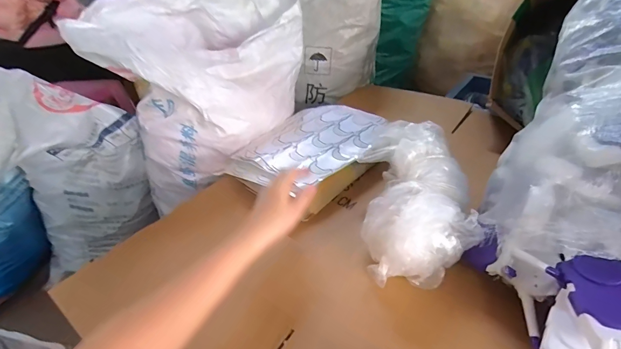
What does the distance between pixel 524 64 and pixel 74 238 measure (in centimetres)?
127.9

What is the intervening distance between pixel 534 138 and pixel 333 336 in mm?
404

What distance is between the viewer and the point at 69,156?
87.5cm

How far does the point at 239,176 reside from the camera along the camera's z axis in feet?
2.123

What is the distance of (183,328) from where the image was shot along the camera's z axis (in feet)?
1.122

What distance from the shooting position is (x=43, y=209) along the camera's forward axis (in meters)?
0.914

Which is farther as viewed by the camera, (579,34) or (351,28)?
(351,28)

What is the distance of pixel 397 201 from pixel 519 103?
497 millimetres

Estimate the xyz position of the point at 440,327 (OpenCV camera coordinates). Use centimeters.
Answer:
(16.8, 19.9, 42.7)

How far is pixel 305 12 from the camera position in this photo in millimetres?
917

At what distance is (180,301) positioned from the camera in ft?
1.135

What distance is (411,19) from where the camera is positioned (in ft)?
3.873

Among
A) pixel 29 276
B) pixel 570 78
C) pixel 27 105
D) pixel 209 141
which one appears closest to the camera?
pixel 570 78

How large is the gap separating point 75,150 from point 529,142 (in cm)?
101.1

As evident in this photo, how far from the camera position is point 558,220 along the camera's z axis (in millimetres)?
395

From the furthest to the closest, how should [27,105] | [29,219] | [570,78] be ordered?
[29,219] > [27,105] > [570,78]

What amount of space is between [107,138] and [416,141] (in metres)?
0.805

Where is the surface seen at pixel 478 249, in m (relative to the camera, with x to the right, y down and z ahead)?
(0.232, 0.103, 0.453)

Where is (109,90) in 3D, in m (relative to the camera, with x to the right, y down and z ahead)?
(-0.768, -0.321, 1.260)

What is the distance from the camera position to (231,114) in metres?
0.636

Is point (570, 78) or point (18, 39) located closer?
point (570, 78)

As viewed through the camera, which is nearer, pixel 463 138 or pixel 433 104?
pixel 463 138

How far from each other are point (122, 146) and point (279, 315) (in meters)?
0.727
